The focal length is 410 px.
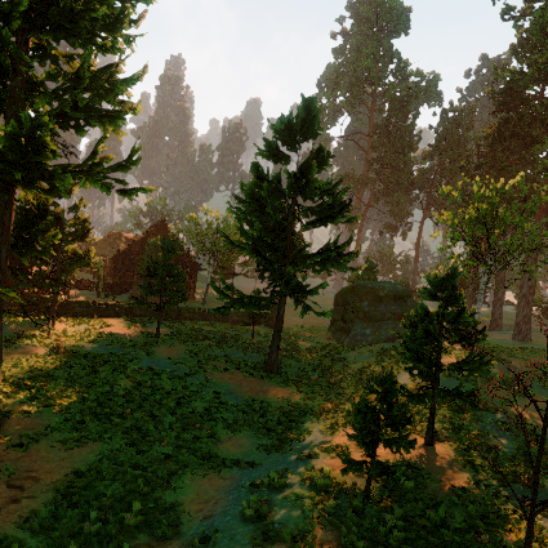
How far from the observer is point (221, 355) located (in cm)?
2383

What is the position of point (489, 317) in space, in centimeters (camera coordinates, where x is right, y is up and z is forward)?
(3217, -670, 6422)

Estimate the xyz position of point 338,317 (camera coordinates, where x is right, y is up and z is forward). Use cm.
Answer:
(498, -351, 3294)

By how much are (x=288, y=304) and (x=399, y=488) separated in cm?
3737

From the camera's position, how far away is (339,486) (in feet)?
36.7

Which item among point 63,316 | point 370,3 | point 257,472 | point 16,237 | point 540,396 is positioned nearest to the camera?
point 257,472

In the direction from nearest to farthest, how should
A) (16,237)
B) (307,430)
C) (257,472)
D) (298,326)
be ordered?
(257,472), (16,237), (307,430), (298,326)

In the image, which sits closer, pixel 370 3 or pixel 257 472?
pixel 257 472

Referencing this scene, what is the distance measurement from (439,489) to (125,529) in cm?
845

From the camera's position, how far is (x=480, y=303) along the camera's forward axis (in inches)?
1009

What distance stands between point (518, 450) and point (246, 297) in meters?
12.6

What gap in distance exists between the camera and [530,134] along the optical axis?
3974 centimetres

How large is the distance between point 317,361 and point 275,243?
7775 millimetres

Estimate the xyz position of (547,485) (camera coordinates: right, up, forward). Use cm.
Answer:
(798, -623, 1252)

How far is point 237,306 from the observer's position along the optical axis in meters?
20.3

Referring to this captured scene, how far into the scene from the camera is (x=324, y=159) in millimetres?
21460

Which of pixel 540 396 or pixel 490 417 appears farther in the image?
pixel 540 396

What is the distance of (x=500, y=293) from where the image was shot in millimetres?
43913

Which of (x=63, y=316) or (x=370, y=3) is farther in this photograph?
(x=370, y=3)

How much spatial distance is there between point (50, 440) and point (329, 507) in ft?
30.9

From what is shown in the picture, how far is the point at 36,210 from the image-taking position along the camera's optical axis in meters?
14.9

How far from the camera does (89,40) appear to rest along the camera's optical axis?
489 inches

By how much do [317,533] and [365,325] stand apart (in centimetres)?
2196
